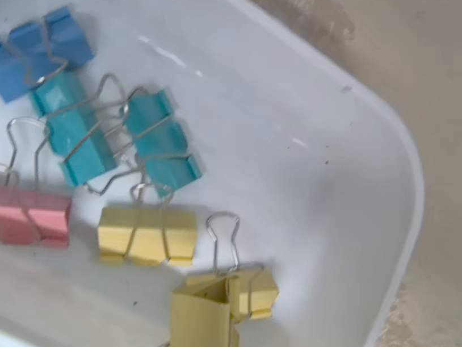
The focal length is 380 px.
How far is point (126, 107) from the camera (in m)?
0.213
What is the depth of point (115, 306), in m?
0.216
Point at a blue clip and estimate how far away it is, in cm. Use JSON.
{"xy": [44, 45], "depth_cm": 19.4}
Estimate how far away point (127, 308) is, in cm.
21.8
